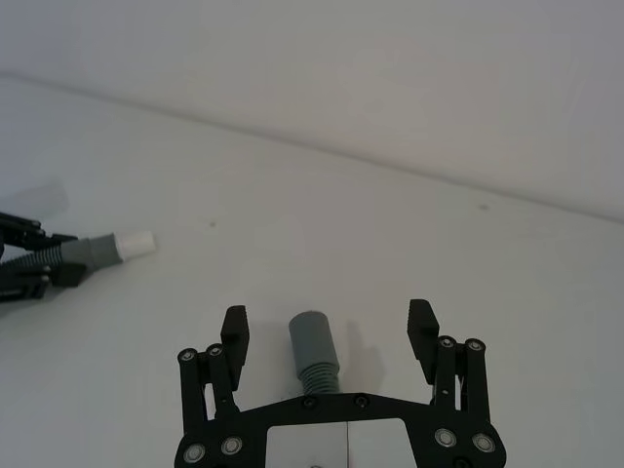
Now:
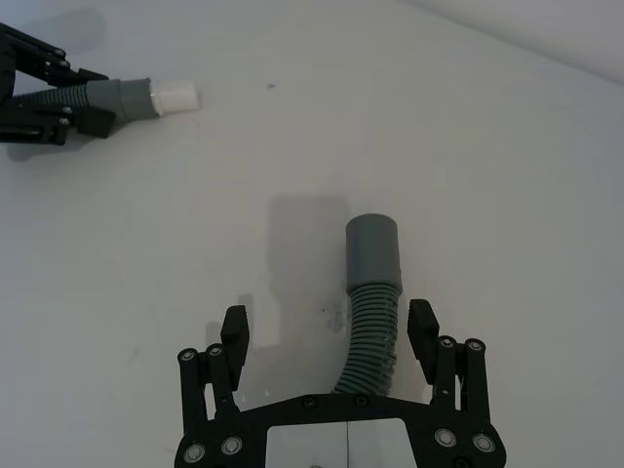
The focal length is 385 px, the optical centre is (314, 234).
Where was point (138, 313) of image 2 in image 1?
[122, 434]
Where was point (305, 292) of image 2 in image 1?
[265, 386]
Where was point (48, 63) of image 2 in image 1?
[25, 234]
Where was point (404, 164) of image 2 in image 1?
[325, 270]
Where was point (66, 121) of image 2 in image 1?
[47, 278]
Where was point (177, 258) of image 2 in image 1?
[152, 378]
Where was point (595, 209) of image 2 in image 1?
[469, 280]
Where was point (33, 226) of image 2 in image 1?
[14, 375]
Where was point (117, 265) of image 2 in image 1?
[98, 395]
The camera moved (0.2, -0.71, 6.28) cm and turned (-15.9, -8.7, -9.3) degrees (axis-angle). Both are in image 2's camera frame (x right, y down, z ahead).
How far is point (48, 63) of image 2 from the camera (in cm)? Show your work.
Match in image 1: (25, 234)
Lens distortion: small
With the camera's turn undone = (25, 234) rotated by (15.9, 8.7, 9.3) degrees = (107, 89)
Parallax in x = 107 - 48 = 59 px
Pixels from centre = 107 - 314 = -207 px
Depth = (focal length × move right - pixels from centre × move ahead) / parallax = (385 × 0.2 - (-207) × 6.28) / 59 = (77 - (-1299.96)) / 59 = 1376.96 / 59 = 23.3 cm
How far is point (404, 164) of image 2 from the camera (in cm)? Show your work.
Match in image 1: (325, 270)
Lens distortion: small
With the camera's turn undone = (325, 270) rotated by (15.9, 8.7, 9.3) degrees = (388, 168)
Parallax in x = 388 - 404 = -16 px
Pixels from centre = 388 - 314 = 74 px
Depth = (focal length × move right - pixels from centre × move ahead) / parallax = (385 × 0.2 - 74 × 6.28) / (-16) = (77 - 464.72) / (-16) = -387.72 / (-16) = 24.2 cm
